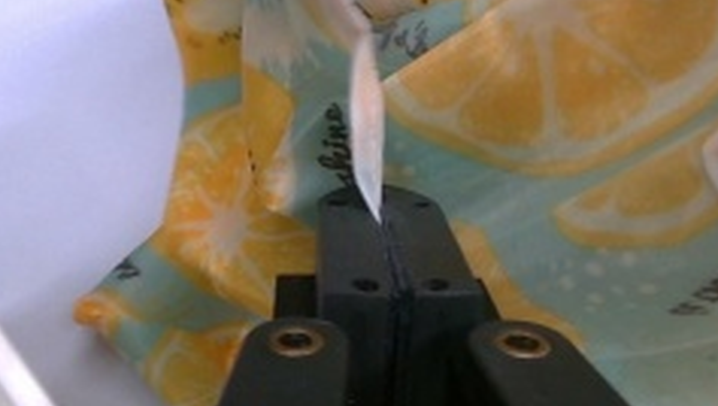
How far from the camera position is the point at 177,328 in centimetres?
17.2

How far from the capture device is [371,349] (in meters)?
0.084

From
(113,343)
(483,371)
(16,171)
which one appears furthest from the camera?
(16,171)

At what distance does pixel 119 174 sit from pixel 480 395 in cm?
17.6

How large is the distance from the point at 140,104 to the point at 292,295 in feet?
0.533

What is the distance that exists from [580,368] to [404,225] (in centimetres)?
3.8

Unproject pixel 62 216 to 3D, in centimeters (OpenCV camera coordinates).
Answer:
(-9.4, 0.4, 20.3)

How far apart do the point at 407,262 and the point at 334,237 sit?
1.3 cm

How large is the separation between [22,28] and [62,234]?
0.092 meters

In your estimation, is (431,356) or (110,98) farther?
(110,98)

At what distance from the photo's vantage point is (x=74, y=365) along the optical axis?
179mm

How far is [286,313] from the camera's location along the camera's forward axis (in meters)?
0.094

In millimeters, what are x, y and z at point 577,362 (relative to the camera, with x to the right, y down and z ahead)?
(24, 18, 73)

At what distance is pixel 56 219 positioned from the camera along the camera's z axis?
0.202 meters

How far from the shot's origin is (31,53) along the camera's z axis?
236 mm

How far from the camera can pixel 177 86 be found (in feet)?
0.802

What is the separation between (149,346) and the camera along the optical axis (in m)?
0.167

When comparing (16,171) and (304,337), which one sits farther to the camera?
(16,171)

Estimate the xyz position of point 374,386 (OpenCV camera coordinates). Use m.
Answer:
(0.002, 0.024, 0.084)

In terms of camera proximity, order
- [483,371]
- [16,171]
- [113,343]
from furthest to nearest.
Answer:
[16,171]
[113,343]
[483,371]

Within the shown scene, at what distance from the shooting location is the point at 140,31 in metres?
0.255
